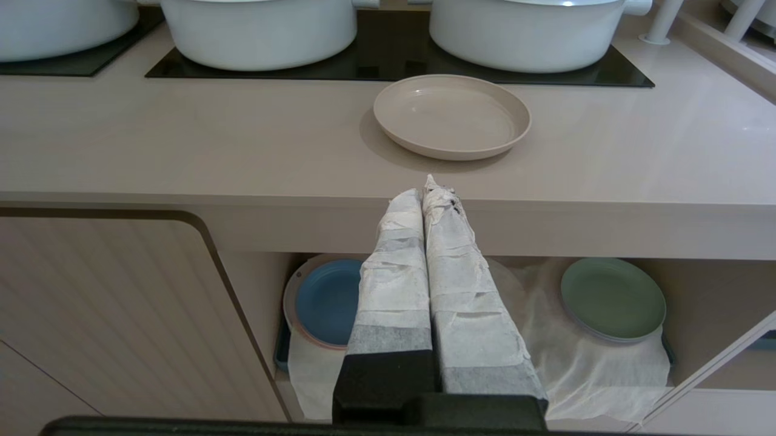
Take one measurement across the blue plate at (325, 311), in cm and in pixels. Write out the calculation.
Actual size ~ 16.9 cm
Edge pixels: (322, 342), (331, 261)
Size in the image = sqrt((331 - 322)**2 + (342 - 261)**2) = 81 px
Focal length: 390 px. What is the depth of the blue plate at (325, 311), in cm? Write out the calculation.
Distance from the camera = focal length * actual size / size in the image = 390 * 16.9 / 81 = 81.4 cm
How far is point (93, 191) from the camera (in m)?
0.401
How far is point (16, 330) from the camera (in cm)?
58.1
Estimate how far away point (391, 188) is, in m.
0.411
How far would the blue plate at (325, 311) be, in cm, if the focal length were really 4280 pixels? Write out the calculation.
Distance from the camera = focal length * actual size / size in the image = 4280 * 16.9 / 81 = 893.0 cm
